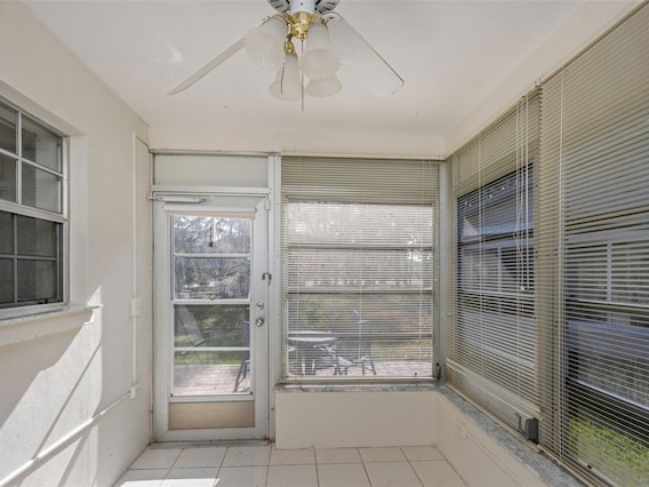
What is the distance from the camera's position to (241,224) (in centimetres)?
316

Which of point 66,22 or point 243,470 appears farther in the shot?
point 243,470

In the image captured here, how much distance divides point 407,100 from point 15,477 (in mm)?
2847

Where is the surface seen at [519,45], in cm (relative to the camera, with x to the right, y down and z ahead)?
(99, -101, 187)

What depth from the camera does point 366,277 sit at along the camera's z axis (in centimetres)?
310

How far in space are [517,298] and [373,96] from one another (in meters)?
1.54

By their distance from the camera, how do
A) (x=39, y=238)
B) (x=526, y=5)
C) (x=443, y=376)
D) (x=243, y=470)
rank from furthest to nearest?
(x=443, y=376) > (x=243, y=470) > (x=39, y=238) > (x=526, y=5)

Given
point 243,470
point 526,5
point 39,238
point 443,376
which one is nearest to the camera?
point 526,5

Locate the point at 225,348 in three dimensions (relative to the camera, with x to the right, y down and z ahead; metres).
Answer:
(-0.82, 0.87, 3.11)

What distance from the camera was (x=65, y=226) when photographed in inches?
81.7

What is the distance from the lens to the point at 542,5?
1577 mm

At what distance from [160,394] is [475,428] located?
7.85 ft

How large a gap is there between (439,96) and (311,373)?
231 centimetres

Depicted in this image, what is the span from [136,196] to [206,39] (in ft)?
4.60

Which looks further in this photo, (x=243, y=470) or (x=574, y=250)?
(x=243, y=470)

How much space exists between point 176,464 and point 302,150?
2.56m

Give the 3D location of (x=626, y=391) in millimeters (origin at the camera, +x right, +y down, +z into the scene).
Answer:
(1121, 548, 1347)

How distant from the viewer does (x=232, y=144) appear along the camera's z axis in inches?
123

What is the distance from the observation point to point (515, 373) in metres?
2.06

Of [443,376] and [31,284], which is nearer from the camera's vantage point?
[31,284]

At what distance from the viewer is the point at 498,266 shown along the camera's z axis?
2278mm

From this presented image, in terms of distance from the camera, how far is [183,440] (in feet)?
9.95

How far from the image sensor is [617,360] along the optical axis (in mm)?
1398
